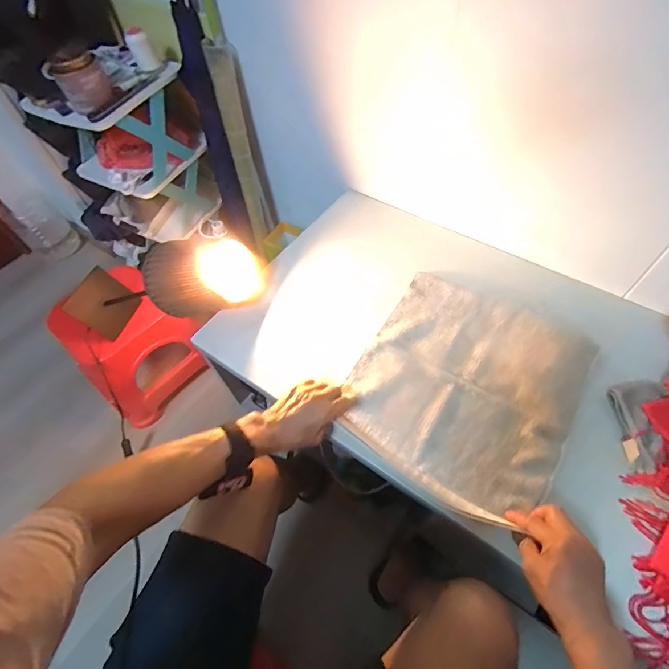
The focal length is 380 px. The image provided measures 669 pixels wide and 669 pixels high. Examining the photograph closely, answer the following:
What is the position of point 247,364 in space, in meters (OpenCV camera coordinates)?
(-0.143, 0.049, 0.639)

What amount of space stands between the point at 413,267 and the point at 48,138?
39.86 inches

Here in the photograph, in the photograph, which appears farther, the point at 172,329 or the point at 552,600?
the point at 172,329

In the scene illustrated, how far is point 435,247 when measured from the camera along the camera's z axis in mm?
790

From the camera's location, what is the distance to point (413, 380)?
0.603 m

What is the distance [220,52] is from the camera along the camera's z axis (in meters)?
0.756

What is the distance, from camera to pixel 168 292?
653 mm

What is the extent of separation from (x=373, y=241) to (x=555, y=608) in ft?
2.102

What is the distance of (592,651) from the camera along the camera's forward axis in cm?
36.0

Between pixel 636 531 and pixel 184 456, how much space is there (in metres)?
0.561

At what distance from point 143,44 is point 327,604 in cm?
120.8

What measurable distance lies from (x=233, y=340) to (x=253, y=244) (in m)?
0.471

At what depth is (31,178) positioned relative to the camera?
116.8cm

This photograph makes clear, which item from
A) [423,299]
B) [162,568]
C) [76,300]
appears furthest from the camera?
[76,300]

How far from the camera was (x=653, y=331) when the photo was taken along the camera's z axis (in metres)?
0.626

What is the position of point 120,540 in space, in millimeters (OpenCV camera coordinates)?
(-195, 188, 364)

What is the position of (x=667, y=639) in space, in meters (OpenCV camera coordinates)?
(0.372, 0.339, 0.421)

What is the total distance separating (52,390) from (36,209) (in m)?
0.567

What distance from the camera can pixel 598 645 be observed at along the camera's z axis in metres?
0.364

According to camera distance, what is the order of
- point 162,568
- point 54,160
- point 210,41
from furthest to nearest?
point 54,160
point 210,41
point 162,568

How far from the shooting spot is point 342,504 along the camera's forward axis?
911 mm

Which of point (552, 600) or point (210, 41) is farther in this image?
point (210, 41)
